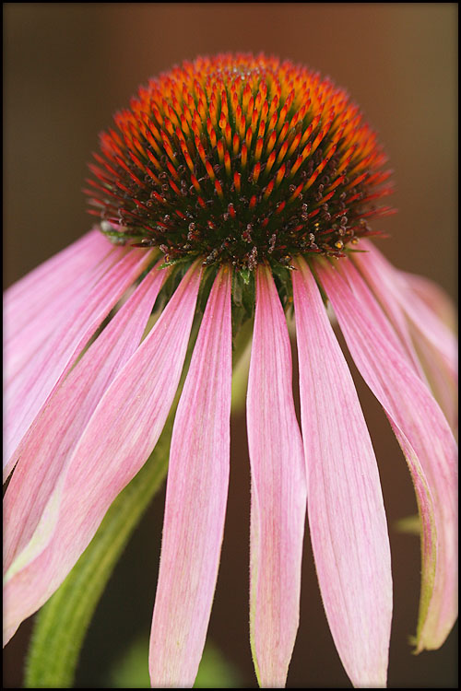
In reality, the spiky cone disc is 32 mm wide.
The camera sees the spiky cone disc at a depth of 101 mm.
